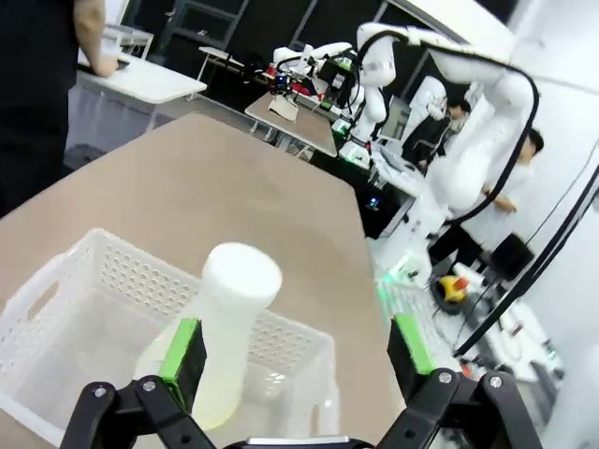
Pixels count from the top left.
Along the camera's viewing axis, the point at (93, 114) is 264.8 cm out.
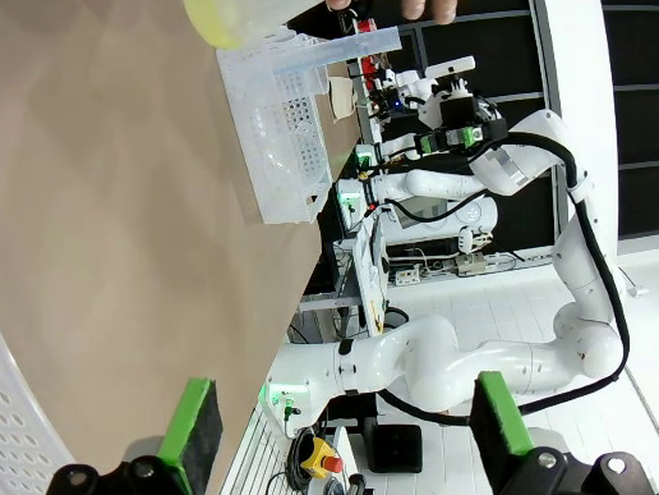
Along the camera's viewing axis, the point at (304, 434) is 99.4 cm out.
